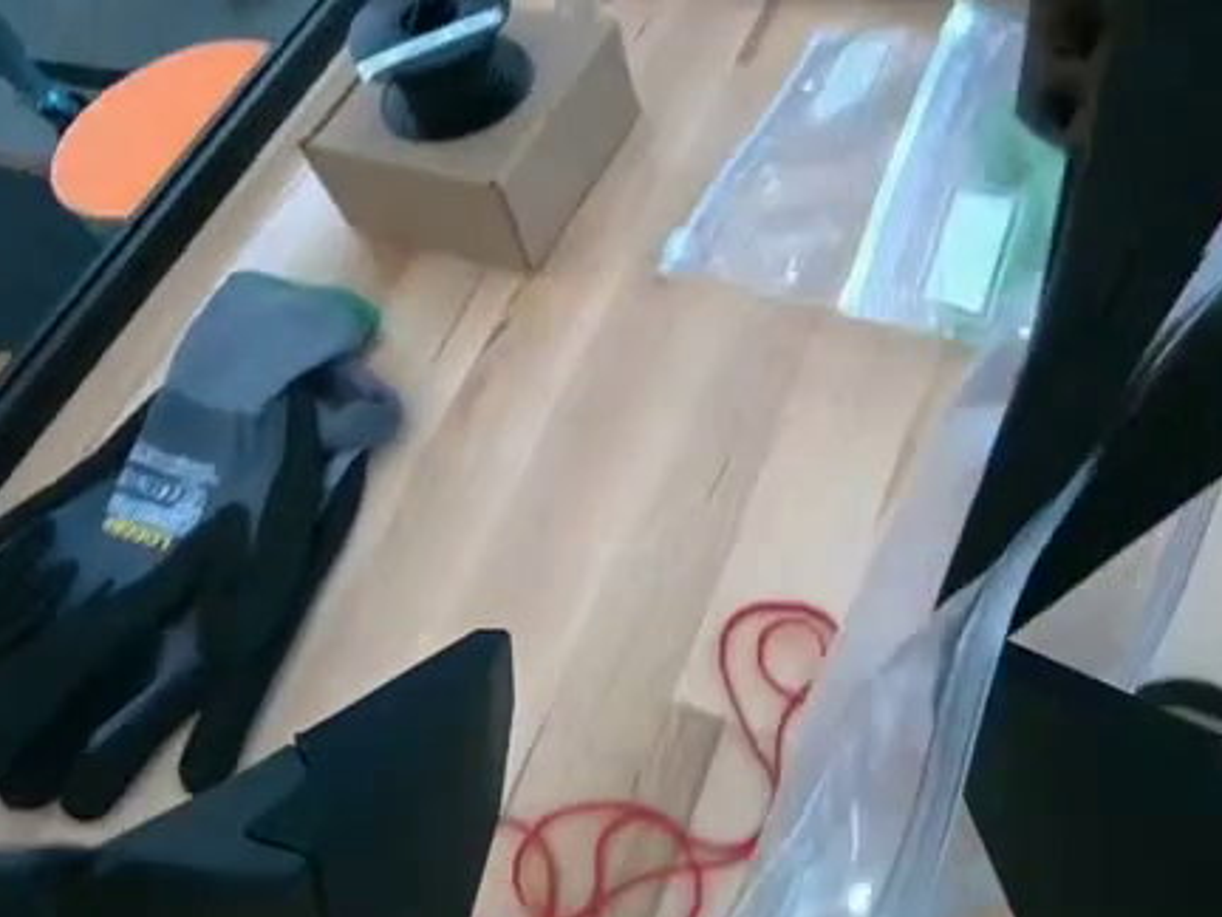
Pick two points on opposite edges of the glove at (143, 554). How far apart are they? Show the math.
True size ≈ 21.8 cm
Edge pixels: (25, 805), (274, 281)
Apparent size = sqrt((274 - 25)^2 + (805 - 281)^2) = 580 px
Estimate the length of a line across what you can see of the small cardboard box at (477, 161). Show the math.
True size ≈ 14.2 cm
Edge pixels: (351, 221), (632, 89)
Apparent size = sqrt((632 - 351)^2 + (221 - 89)^2) = 310 px
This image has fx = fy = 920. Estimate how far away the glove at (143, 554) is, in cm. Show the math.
Depth = focal length * true size / apparent size = 920 * 21.8 / 580 = 34.6 cm
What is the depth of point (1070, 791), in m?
0.079
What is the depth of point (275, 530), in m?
0.340
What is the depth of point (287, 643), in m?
0.327
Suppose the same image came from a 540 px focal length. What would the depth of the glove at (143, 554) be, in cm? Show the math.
Depth = focal length * true size / apparent size = 540 * 21.8 / 580 = 20.3 cm
